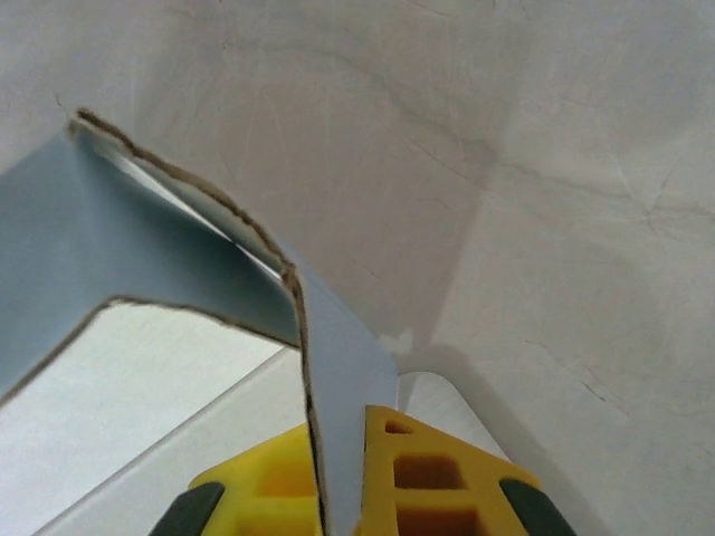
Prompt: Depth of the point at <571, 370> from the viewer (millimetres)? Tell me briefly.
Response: From the lens, the point at <571, 370> is about 155mm away.

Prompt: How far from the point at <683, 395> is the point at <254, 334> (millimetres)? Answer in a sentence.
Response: A straight line from the point at <254, 334> to the point at <683, 395> would be 157mm long.

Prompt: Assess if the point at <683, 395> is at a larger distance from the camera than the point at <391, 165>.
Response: no

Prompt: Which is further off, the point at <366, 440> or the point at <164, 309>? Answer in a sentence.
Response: When the point at <366, 440> and the point at <164, 309> are compared by camera distance, the farther is the point at <164, 309>.

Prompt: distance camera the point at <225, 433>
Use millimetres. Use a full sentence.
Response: The distance between the camera and the point at <225, 433> comes out to 171mm.

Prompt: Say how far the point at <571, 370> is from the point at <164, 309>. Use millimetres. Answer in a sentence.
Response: Taking depth into account, the point at <571, 370> and the point at <164, 309> are 166mm apart.

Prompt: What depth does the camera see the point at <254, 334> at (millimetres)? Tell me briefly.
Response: The point at <254, 334> lies at roughly 182mm from the camera.

